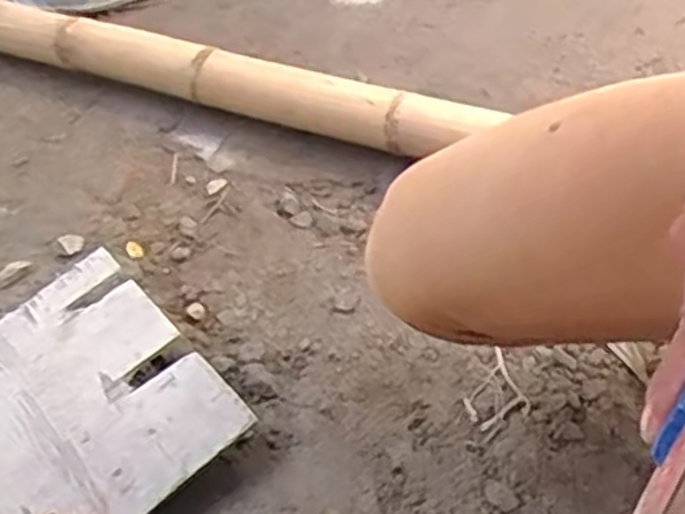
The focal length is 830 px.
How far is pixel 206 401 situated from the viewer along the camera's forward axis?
689mm

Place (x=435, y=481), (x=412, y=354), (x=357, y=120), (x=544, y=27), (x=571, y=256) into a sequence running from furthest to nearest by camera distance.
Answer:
(x=544, y=27), (x=357, y=120), (x=412, y=354), (x=435, y=481), (x=571, y=256)

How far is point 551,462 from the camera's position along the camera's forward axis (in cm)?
64.0

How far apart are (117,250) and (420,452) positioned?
38.3 centimetres

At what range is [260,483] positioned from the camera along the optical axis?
0.686 meters

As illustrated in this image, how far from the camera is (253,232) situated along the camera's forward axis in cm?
86.7

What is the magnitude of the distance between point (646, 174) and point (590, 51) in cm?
54.6

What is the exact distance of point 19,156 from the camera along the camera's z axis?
1.000 meters

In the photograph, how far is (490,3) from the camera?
1.059m

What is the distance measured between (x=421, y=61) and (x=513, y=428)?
19.43 inches

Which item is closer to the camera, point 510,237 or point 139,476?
point 510,237

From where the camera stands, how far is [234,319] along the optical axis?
2.625 ft

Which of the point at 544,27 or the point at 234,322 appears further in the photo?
the point at 544,27

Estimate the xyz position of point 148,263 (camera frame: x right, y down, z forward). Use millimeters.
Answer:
(-191, 5, 862)

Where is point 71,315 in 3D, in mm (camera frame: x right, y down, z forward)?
(-238, 51, 774)

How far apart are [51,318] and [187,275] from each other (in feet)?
0.425

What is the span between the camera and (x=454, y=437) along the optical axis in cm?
67.5

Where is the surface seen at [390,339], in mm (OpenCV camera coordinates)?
(45, 74, 745)

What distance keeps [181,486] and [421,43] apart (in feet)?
1.974

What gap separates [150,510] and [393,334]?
0.244 meters

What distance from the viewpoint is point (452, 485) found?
650 millimetres

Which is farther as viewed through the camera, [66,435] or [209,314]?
[209,314]

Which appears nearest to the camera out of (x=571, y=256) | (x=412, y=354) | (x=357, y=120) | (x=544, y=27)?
(x=571, y=256)
